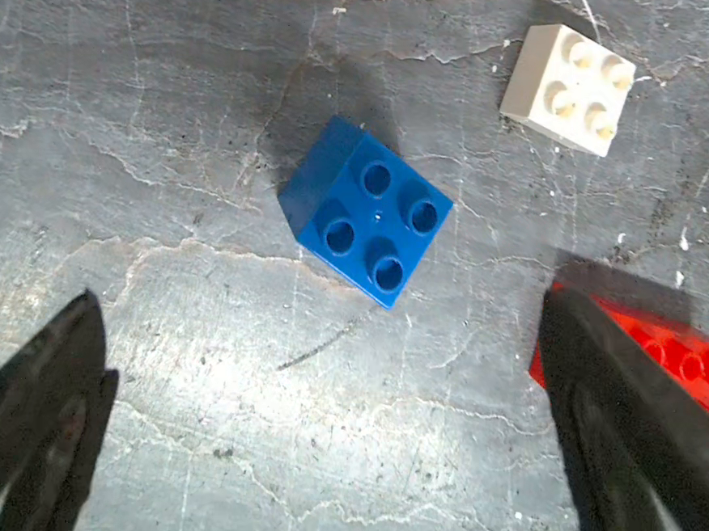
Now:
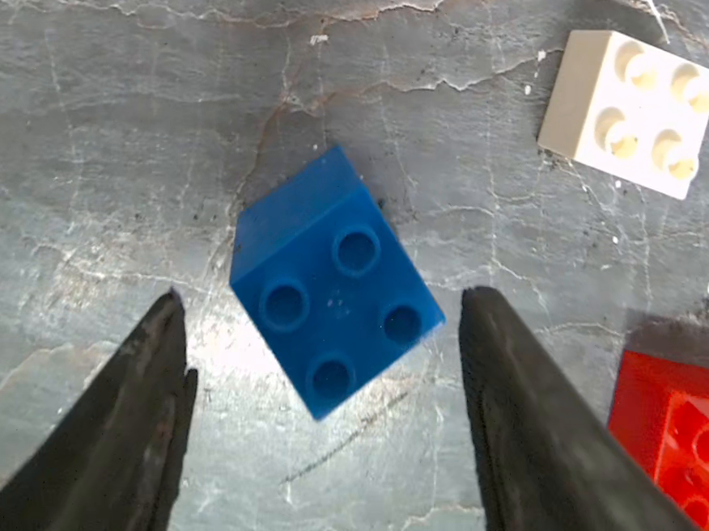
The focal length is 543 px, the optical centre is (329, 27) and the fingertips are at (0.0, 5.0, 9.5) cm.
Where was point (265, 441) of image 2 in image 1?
[270, 331]
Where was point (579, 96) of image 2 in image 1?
[533, 72]
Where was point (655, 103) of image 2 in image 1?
[589, 81]
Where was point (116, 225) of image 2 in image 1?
[166, 142]
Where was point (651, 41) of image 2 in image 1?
[588, 37]
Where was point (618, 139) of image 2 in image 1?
[561, 105]
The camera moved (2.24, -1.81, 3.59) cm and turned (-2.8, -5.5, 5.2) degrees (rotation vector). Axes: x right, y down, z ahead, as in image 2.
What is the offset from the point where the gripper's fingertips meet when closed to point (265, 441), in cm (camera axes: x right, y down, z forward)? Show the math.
In image 1: (270, 331)
Lens distortion: small
Corrected for the turn = (270, 331) rotated by (2.8, 5.5, -5.2) degrees = (349, 298)
Shift in y = 298 - 441 = -143 px
Pixels from centre = 298 - 27 = 271 px
Depth = (focal length * move down - pixels from centre * move ahead) / shift = (543 * (-1.81) - 271 * 3.59) / (-143) = (-982.83 - 972.89) / (-143) = -1955.72 / (-143) = 13.7 cm
Right of the camera ~ -1.6 cm
Down from the camera ~ 9.8 cm
Offset = (right, down, depth) - fingertips = (-1.6, 9.8, 13.7) - (0.0, 5.0, 9.5) = (-1.6, 4.8, 4.2) cm
Would closing now pinch that exact spot? no
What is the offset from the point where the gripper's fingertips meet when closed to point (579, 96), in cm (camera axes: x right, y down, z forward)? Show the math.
In image 1: (533, 72)
Lens distortion: small
Corrected for the turn = (533, 72) rotated by (2.8, 5.5, -5.2) degrees = (597, 25)
Shift in y = 25 - 96 = -71 px
Pixels from centre = 25 - 27 = -2 px
Depth = (focal length * move down - pixels from centre * move ahead) / shift = (543 * (-1.81) - (-2) * 3.59) / (-71) = (-982.83 - (-7.18)) / (-71) = -975.65 / (-71) = 13.7 cm
Right of the camera = (x - centre x) * depth / focal length = (579 - 329) * 13.7 / 543 = 6.3 cm
Down from the camera = (y - centre y) * depth / focal length = (96 - 27) * 13.7 / 543 = 1.7 cm
Offset = (right, down, depth) - fingertips = (6.3, 1.7, 13.7) - (0.0, 5.0, 9.5) = (6.3, -3.3, 4.2) cm
Would closing now pinch that exact spot? no
